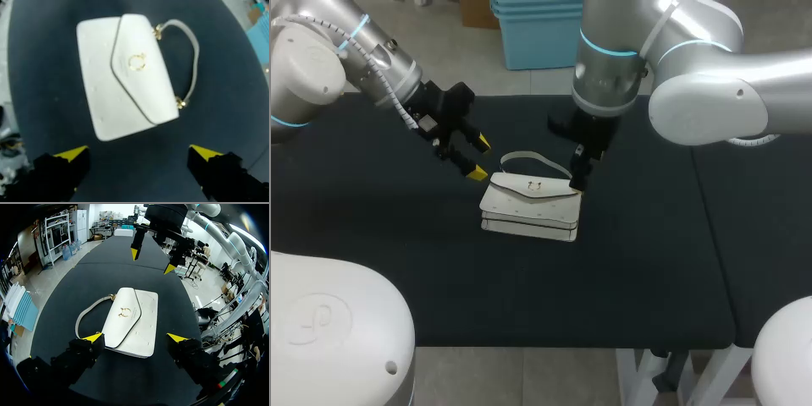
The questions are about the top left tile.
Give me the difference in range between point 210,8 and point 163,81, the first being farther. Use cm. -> 8.9 cm
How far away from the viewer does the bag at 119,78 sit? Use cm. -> 19.3 cm
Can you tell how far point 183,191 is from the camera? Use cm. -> 24.9 cm
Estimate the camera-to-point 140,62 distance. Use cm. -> 20.1 cm
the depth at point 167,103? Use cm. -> 20.1 cm
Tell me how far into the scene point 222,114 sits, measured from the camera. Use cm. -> 26.9 cm
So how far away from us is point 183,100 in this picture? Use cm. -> 26.1 cm
